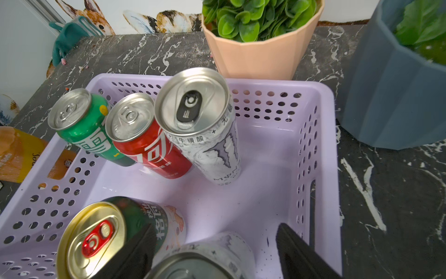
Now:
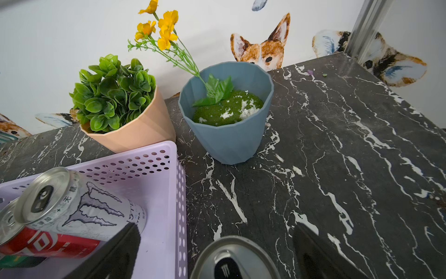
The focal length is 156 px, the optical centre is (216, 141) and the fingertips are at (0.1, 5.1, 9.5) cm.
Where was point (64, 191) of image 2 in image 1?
[222, 107]
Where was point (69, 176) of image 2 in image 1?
[222, 87]
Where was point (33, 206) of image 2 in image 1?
[178, 112]
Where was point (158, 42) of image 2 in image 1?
out of view
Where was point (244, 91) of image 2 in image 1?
out of view
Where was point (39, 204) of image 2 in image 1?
[187, 112]
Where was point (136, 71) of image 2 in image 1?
out of view
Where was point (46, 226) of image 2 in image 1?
[192, 146]
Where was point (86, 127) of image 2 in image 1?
[211, 29]
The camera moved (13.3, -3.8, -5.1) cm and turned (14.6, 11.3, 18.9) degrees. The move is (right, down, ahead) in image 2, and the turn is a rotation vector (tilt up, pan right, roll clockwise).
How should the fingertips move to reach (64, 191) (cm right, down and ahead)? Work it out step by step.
Same point in image 1: (222, 107)
Lens distortion: small
With the camera's turn undone = (222, 107) rotated by (-14.6, -11.3, -18.9) degrees = (187, 151)
Shift in x = 187 − 64 = 123 px
Pixels from centre = 187 − 216 = -29 px
Depth = (focal length × move right − pixels from centre × move ahead) ÷ shift = (156 × 13.3 − (-29) × (-5.1)) ÷ 123 = (2074.8 − 147.9) ÷ 123 = 1926.9 ÷ 123 = 15.7 cm
Right of the camera ≈ -15.3 cm
Down from the camera ≈ 4.7 cm
From the fingertips = (right, down, depth) − fingertips = (-15.3, 4.7, 15.7) − (0.1, 5.1, 9.5) = (-15.4, -0.4, 6.2) cm
Between the fingers? no
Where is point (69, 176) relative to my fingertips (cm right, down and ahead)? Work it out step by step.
Same point in image 1: (222, 87)
Lens distortion: small
With the camera's turn undone = (222, 87) rotated by (-14.6, -11.3, -18.9) degrees = (181, 133)
Shift in x = 181 − 69 = 112 px
Pixels from centre = 181 − 216 = -35 px
Depth = (focal length × move right − pixels from centre × move ahead) ÷ shift = (156 × 13.3 − (-35) × (-5.1)) ÷ 112 = (2074.8 − 178.5) ÷ 112 = 1896.3 ÷ 112 = 16.9 cm
Right of the camera ≈ -15.9 cm
Down from the camera ≈ 3.5 cm
From the fingertips = (right, down, depth) − fingertips = (-15.9, 3.5, 16.9) − (0.1, 5.1, 9.5) = (-16.0, -1.6, 7.4) cm
Between the fingers? no
